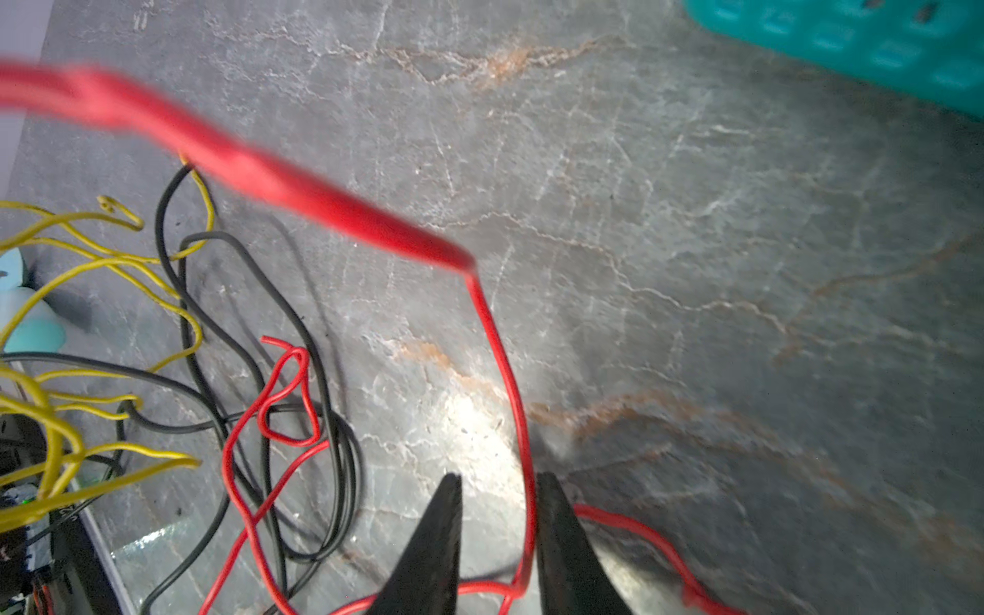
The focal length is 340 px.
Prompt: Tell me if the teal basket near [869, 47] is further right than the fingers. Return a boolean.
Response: true

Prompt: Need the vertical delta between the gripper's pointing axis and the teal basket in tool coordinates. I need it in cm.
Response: up 9.8 centimeters

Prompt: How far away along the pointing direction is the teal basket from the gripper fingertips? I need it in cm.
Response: approx. 1.8 centimeters

